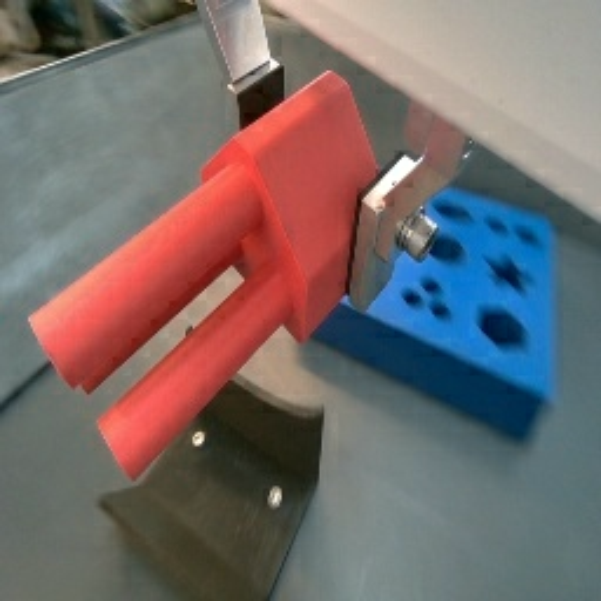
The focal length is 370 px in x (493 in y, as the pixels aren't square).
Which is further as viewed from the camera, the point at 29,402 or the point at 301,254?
the point at 29,402

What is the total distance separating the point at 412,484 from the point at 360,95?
0.46 m

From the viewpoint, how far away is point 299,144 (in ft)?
0.37

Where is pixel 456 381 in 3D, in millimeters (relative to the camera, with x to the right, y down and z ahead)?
(145, 54, 324)

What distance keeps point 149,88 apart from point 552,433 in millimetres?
560

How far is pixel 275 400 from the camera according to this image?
0.893 ft

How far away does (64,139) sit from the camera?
1.362ft

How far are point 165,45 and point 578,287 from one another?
23.97 inches

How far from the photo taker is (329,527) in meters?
0.28

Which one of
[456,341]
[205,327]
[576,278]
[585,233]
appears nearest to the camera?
[205,327]

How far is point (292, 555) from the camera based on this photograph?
0.869ft

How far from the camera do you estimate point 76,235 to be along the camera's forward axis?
0.40 m

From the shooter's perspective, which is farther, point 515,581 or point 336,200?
point 515,581

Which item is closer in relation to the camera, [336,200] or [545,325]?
[336,200]

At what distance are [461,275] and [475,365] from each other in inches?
3.62

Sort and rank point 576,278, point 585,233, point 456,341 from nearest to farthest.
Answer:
1. point 456,341
2. point 576,278
3. point 585,233

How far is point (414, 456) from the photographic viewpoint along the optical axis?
31.2 cm

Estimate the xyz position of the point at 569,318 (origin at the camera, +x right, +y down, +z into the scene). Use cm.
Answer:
(31.4, 1.5, 41.3)

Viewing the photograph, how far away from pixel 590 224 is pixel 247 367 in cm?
47.4

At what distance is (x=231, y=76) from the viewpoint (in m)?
0.14

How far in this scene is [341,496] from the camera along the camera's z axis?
29.1cm

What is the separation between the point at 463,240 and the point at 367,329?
0.508ft

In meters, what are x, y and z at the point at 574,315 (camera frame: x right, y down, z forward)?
(0.321, 0.013, 0.416)
